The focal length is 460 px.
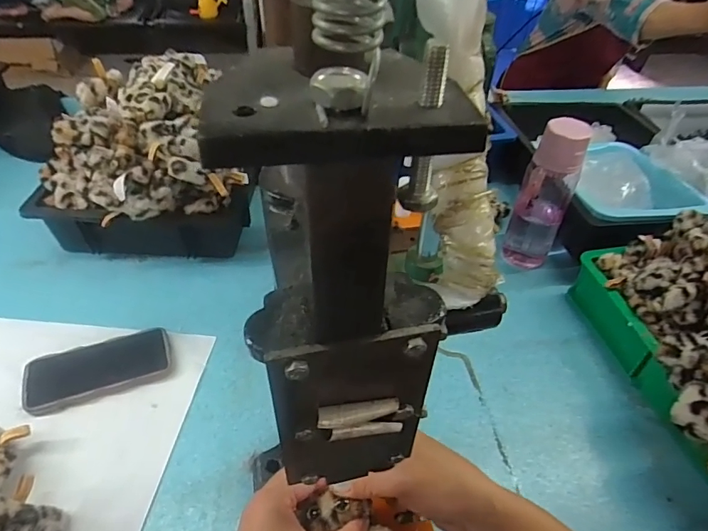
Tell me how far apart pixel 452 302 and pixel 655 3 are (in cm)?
119.4

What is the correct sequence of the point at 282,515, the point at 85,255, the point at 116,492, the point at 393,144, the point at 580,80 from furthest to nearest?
1. the point at 580,80
2. the point at 85,255
3. the point at 116,492
4. the point at 282,515
5. the point at 393,144

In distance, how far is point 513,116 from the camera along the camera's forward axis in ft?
3.381

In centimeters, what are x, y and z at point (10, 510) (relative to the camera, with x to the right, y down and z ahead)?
(-32.1, 23.1, 42.5)

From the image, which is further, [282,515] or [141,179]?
[141,179]

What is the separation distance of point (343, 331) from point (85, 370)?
0.532 metres

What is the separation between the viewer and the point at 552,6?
1.489 m

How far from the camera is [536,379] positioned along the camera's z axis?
0.605 m

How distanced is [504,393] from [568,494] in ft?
0.458

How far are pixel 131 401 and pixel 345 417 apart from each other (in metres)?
0.450

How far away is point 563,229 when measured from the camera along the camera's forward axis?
802 mm

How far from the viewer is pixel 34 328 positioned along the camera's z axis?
64.9 centimetres

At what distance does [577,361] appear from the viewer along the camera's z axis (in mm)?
628

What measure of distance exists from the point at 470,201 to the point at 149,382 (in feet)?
1.614

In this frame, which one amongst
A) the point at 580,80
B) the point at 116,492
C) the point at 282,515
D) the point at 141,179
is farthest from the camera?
the point at 580,80

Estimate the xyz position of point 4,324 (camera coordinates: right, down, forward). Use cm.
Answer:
(-48.4, 8.5, 65.2)

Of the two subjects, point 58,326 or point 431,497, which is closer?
point 431,497

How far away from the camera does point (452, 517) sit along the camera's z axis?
0.346 m

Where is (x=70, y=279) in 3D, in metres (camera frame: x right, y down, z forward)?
(-0.451, 0.025, 0.752)

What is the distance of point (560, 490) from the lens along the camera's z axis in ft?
1.590

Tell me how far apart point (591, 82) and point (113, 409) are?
1.730 m

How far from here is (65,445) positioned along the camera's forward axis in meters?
0.523
